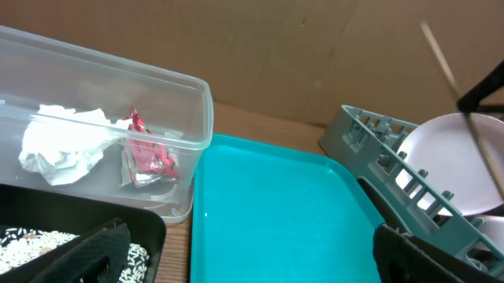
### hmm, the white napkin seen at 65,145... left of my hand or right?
For the white napkin seen at 65,145, it's left.

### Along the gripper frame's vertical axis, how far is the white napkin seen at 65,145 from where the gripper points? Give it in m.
You'd move 0.035 m down.

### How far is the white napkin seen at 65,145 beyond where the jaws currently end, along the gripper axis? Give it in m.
Roughly 0.142 m.

